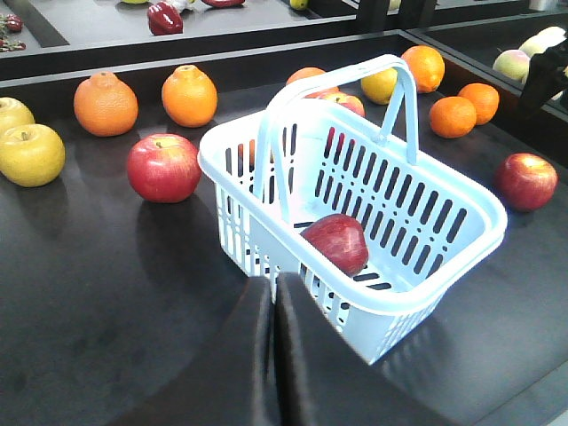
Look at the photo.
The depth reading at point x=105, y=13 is 111.1 cm.
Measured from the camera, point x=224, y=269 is 51.4 cm away.
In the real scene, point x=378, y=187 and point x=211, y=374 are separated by 56.1 cm, point to point.
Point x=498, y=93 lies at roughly 81.2 cm from the camera.
